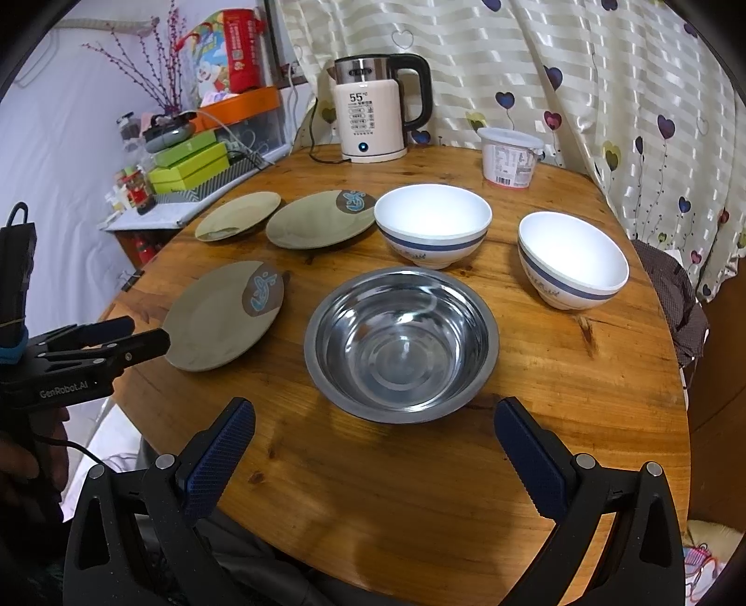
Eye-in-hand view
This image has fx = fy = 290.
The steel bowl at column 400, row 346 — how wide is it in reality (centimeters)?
That'd be about 12.8 cm.

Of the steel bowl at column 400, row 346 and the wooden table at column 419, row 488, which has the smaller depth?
Should be the wooden table.

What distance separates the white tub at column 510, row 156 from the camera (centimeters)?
36.1 cm, roughly.

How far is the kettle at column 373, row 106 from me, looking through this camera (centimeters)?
Its depth is about 44.3 cm.

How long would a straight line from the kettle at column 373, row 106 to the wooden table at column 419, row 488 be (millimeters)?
About 585 mm apart.

